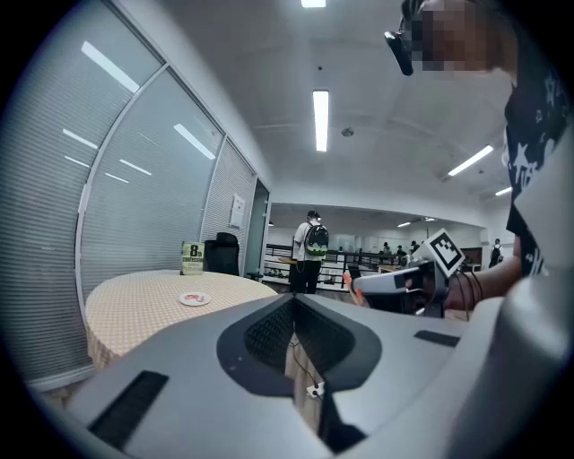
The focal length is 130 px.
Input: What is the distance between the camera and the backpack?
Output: 1.92 m
